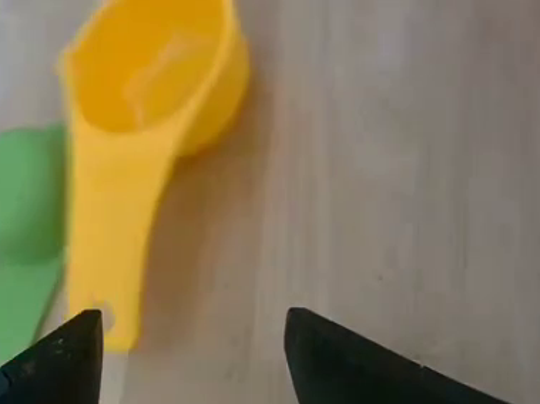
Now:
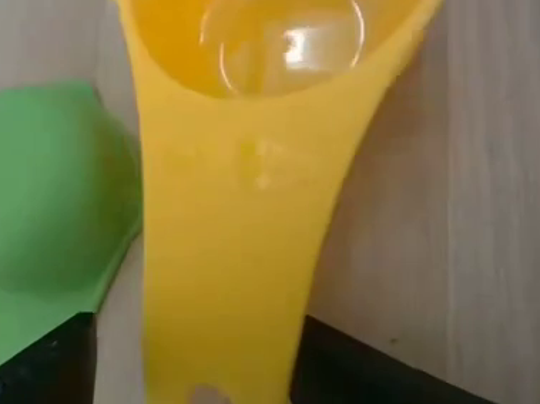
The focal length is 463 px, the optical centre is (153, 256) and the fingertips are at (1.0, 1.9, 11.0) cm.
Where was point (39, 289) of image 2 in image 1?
[24, 258]
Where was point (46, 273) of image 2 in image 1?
[26, 246]
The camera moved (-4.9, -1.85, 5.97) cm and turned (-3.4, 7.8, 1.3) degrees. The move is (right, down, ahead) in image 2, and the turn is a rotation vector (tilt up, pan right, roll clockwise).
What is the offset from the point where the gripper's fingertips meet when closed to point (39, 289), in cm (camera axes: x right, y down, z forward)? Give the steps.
In image 1: (24, 258)
Lens distortion: small
Corrected for the turn = (24, 258) rotated by (3.4, -7.8, -1.3) degrees = (-48, 234)
Disparity in x = -48 - 39 = -87 px
Pixels from centre = -48 - 153 = -201 px
Depth = (focal length × move right - pixels from centre × move ahead) / disparity = (463 × (-4.9) - (-201) × 5.97) / (-87) = (-2268.7 - (-1199.97)) / (-87) = -1068.73 / (-87) = 12.3 cm
Right of the camera = (x - centre x) × depth / focal length = (39 - 153) × 12.3 / 463 = -3.0 cm
Down from the camera = (y - centre y) × depth / focal length = (289 - 256) × 12.3 / 463 = 0.9 cm
Offset = (right, down, depth) - fingertips = (-3.0, 0.9, 12.3) - (1.0, 1.9, 11.0) = (-4.0, -1.0, 1.3) cm
If I closed now, would that point be between the fingertips? no
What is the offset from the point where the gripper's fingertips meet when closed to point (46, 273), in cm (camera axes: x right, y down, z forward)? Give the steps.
In image 1: (26, 246)
Lens distortion: small
Corrected for the turn = (26, 246) rotated by (3.4, -7.8, -1.3) degrees = (-46, 221)
Disparity in x = -46 - 46 = -92 px
Pixels from centre = -46 - 153 = -199 px
Depth = (focal length × move right - pixels from centre × move ahead) / disparity = (463 × (-4.9) - (-199) × 5.97) / (-92) = (-2268.7 - (-1188.03)) / (-92) = -1080.67 / (-92) = 11.7 cm
Right of the camera = (x - centre x) × depth / focal length = (46 - 153) × 11.7 / 463 = -2.7 cm
Down from the camera = (y - centre y) × depth / focal length = (273 - 256) × 11.7 / 463 = 0.4 cm
Offset = (right, down, depth) - fingertips = (-2.7, 0.4, 11.7) - (1.0, 1.9, 11.0) = (-3.7, -1.5, 0.7) cm
If I closed now, would that point be between the fingertips? maybe
